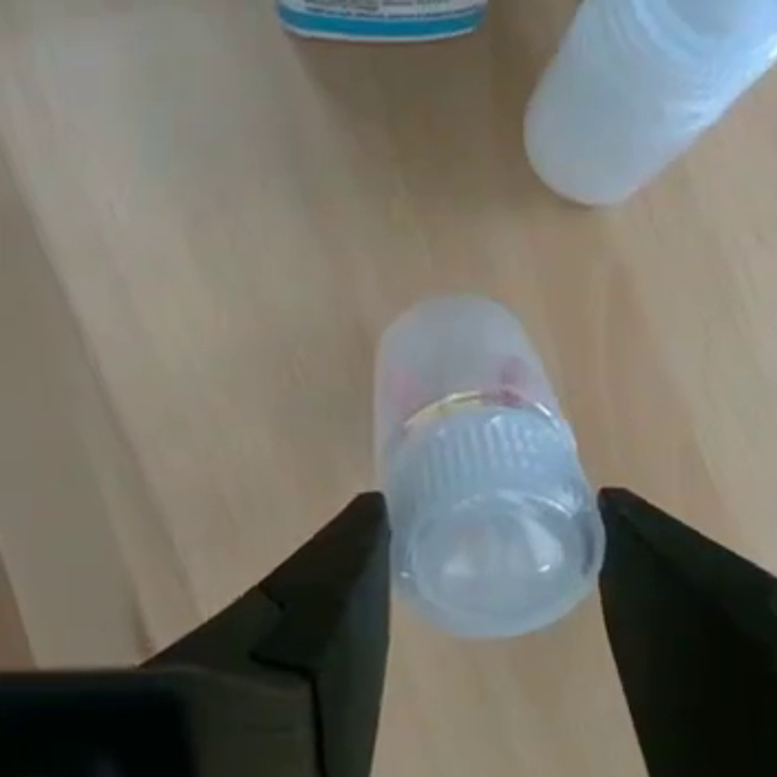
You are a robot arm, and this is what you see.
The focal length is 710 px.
width (the white bottle located at x=493, y=506) (centimeters) = 3
the white bottle located at x=493, y=506 depth estimate (centimeters) = 9
